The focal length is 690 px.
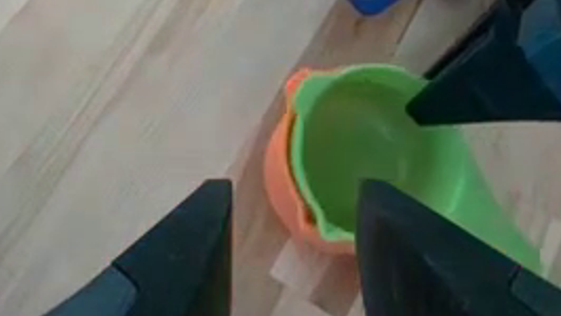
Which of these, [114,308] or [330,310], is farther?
[330,310]

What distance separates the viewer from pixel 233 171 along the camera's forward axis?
0.352 meters

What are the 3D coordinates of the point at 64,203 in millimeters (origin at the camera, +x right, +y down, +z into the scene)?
(-104, 22, 326)

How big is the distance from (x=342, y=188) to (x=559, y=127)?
163 millimetres

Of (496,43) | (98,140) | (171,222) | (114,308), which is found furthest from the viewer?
(98,140)

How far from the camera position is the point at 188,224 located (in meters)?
0.087

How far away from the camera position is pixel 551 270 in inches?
15.25

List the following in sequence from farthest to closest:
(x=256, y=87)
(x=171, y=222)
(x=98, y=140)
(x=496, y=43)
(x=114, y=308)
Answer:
(x=256, y=87) → (x=98, y=140) → (x=496, y=43) → (x=171, y=222) → (x=114, y=308)

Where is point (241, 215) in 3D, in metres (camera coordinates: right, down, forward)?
(-0.020, 0.029, 0.348)

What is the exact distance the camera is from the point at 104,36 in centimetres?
34.9

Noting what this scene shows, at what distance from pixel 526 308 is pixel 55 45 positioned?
31.4cm

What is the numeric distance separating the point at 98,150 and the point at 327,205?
0.116 meters

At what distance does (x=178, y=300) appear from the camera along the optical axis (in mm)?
68

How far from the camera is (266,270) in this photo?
0.345m

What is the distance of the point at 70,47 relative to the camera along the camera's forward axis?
343 mm

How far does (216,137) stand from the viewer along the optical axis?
1.160ft

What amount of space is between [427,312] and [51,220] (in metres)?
0.272

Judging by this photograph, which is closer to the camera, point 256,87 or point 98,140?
point 98,140

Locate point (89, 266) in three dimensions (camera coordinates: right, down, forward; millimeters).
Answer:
(-90, 51, 322)

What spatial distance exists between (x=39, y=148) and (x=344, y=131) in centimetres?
14.8

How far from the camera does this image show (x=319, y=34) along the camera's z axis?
15.11 inches

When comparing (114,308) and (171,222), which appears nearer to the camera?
(114,308)

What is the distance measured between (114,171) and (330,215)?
0.107m
